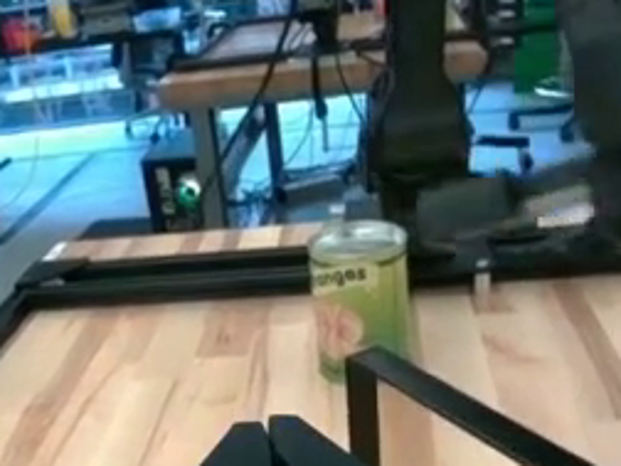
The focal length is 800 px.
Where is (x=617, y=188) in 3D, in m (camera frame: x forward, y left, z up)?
(0.288, -0.101, 0.014)

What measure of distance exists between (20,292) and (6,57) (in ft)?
12.559

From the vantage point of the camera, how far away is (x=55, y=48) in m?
4.175

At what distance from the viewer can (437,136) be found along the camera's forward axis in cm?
66.4

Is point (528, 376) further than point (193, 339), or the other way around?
point (193, 339)

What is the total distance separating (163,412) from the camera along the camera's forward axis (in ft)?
1.822

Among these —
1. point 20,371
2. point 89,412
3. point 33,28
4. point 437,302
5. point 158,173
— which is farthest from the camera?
point 33,28

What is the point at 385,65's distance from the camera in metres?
0.652

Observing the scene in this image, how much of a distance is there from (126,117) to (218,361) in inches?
173.29

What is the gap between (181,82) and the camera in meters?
2.020

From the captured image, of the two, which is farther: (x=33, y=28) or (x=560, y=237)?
(x=33, y=28)

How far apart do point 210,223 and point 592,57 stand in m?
1.877

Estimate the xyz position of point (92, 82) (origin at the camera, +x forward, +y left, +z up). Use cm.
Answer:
(476.4, 132.0, 90.1)

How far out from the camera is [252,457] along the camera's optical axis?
8.9 cm

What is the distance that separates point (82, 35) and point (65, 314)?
372.7 cm

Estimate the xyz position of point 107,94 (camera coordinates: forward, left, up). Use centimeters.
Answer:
(479.0, 123.7, 83.0)

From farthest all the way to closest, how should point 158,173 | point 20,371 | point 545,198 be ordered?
1. point 158,173
2. point 20,371
3. point 545,198

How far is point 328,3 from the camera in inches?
77.03

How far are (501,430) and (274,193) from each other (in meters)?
2.886

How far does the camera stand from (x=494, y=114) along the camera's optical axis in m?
4.059

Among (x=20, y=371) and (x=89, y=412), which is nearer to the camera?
(x=89, y=412)

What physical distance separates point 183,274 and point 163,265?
3.1cm

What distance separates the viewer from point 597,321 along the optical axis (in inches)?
25.05
